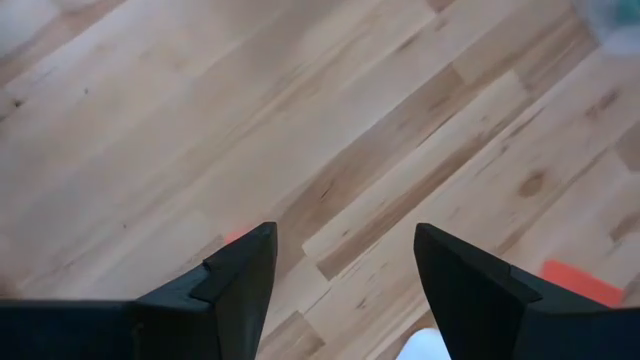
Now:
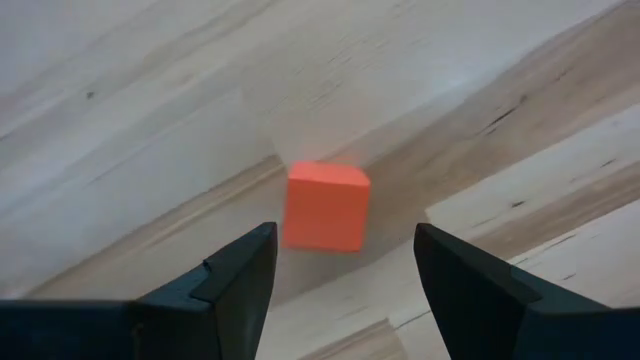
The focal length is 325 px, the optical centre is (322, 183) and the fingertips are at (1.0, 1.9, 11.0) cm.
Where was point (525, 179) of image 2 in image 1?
[344, 221]
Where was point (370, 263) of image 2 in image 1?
[281, 278]
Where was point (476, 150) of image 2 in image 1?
[317, 212]
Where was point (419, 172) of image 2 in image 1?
[292, 229]
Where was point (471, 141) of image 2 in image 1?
[313, 208]
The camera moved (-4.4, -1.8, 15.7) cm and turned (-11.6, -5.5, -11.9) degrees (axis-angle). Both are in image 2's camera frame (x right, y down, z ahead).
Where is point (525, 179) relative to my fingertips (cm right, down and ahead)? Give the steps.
In image 1: (344, 221)
Lens distortion: small
Without the rotation = (344, 221) rotated by (11.6, 5.5, 11.9) degrees = (374, 162)
Shift in x = 374 - 525 = -151 px
Pixels from centre = 374 - 322 = 52 px
Depth = (focal length × move right - pixels from centre × move ahead) / shift = (325 × (-4.4) - 52 × 15.7) / (-151) = (-1430 - 816.4) / (-151) = -2246.4 / (-151) = 14.9 cm
Right of the camera = (x - centre x) × depth / focal length = (525 - 322) × 14.9 / 325 = 9.3 cm
Down from the camera = (y - centre y) × depth / focal length = (179 - 183) × 14.9 / 325 = -0.2 cm
From the fingertips = (right, down, depth) - fingertips = (9.3, -0.2, 14.9) - (1.0, 1.9, 11.0) = (8.3, -2.1, 3.9) cm
Would closing now pinch that exact spot? no
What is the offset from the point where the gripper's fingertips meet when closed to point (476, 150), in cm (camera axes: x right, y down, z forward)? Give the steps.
In image 1: (317, 212)
Lens distortion: small
Without the rotation = (317, 212) rotated by (11.6, 5.5, 11.9) degrees = (349, 148)
Shift in x = 349 - 476 = -127 px
Pixels from centre = 349 - 322 = 27 px
Depth = (focal length × move right - pixels from centre × move ahead) / shift = (325 × (-4.4) - 27 × 15.7) / (-127) = (-1430 - 423.9) / (-127) = -1853.9 / (-127) = 14.6 cm
Right of the camera = (x - centre x) × depth / focal length = (476 - 322) × 14.6 / 325 = 6.9 cm
Down from the camera = (y - centre y) × depth / focal length = (150 - 183) × 14.6 / 325 = -1.5 cm
From the fingertips = (right, down, depth) - fingertips = (6.9, -1.5, 14.6) - (1.0, 1.9, 11.0) = (5.9, -3.4, 3.6) cm
Would closing now pinch that exact spot? no
